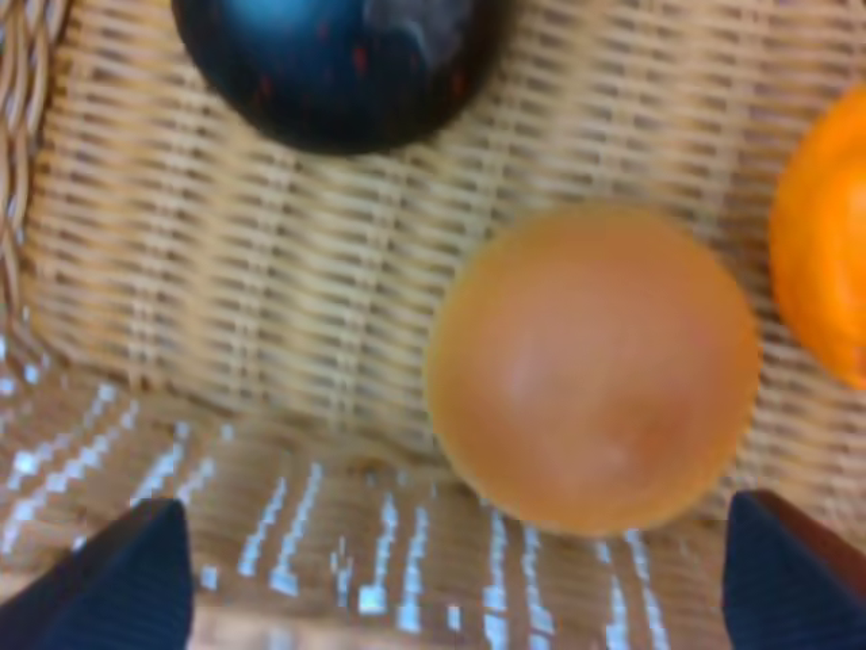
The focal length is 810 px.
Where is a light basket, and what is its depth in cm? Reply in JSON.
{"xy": [204, 271], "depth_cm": 19.6}
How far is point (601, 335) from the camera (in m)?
0.149
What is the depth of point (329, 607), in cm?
14.7
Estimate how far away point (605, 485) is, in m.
0.152
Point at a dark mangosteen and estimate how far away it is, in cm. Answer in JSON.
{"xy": [340, 69], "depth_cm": 13.7}
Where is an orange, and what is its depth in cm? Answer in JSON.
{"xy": [826, 259], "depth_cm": 14.7}
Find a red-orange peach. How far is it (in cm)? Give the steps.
Position in the image: (596, 367)
Edges: (593, 205), (593, 535)
Span in pixels = 535 - 205 = 330 px
Physical span ~ 6.5 cm
Depth = focal length * physical span / span in pixels = 810 * 6.5 / 330 = 16.0 cm
